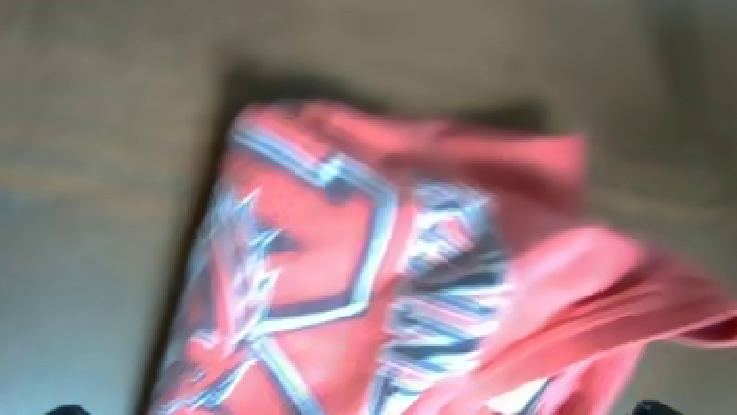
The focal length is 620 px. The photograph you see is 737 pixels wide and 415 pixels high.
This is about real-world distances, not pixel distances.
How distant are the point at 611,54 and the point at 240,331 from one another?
311mm

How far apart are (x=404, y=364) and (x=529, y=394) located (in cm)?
8.9

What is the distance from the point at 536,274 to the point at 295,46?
5.77 inches

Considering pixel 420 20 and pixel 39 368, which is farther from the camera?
pixel 420 20

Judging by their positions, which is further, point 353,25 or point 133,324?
point 353,25

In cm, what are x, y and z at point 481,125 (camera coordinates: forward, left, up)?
(35.1, -6.3, 4.6)

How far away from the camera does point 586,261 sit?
0.276 m

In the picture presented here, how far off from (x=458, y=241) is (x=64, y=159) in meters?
0.157

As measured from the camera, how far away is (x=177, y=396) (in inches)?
9.20

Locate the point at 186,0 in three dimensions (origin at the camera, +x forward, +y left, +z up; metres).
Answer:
(0.254, 0.075, 0.084)

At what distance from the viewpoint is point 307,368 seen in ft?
0.783

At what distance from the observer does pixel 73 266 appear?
0.778ft

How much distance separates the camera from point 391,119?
31.2 centimetres

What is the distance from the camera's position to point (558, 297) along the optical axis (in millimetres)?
274

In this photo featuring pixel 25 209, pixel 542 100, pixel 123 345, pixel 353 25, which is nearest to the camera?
pixel 25 209

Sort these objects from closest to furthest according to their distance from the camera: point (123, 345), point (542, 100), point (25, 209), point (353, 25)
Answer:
1. point (25, 209)
2. point (123, 345)
3. point (353, 25)
4. point (542, 100)

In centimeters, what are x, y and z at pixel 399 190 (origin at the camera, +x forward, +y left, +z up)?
(24.9, -1.2, 0.7)

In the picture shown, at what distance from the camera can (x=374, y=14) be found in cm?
30.6

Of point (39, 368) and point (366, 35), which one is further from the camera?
point (366, 35)

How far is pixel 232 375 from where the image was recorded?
9.21 inches

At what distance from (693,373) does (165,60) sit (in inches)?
18.48

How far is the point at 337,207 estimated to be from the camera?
242 millimetres

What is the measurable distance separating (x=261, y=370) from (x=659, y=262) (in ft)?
0.638
